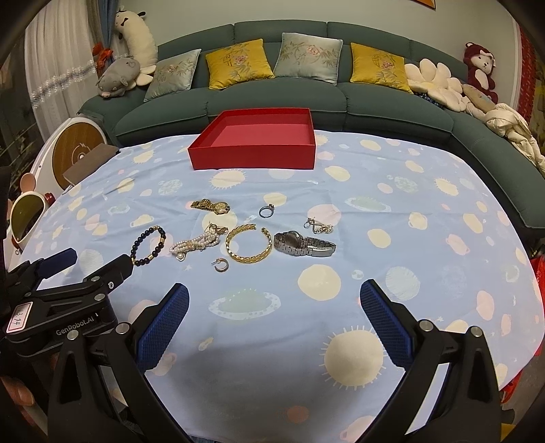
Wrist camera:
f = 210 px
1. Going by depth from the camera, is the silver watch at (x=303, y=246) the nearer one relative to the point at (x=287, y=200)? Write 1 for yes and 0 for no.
1
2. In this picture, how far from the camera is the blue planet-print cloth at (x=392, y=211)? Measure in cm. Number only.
28.5
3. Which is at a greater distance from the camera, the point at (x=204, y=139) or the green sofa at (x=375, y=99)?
green sofa at (x=375, y=99)
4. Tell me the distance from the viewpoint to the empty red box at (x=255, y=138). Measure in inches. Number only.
18.7
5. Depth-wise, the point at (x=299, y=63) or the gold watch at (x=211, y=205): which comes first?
gold watch at (x=211, y=205)
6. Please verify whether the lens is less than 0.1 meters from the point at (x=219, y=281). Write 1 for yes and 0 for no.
0
